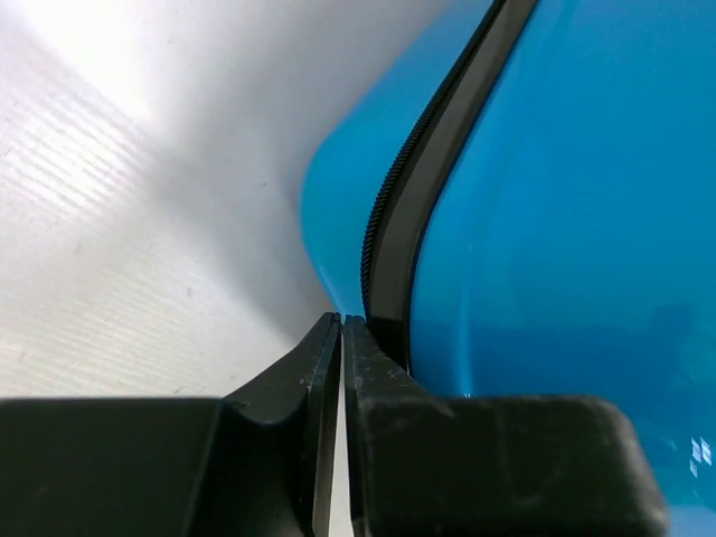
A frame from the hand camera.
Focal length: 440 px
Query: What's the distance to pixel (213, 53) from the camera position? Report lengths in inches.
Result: around 8.1 inches
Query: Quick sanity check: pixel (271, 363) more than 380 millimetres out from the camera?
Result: no
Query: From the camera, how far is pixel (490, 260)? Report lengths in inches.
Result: around 5.0 inches
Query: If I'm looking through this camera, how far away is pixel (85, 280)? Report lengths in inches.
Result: around 6.7 inches
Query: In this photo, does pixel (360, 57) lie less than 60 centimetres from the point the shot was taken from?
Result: yes
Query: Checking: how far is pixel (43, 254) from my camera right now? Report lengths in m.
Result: around 0.158 metres
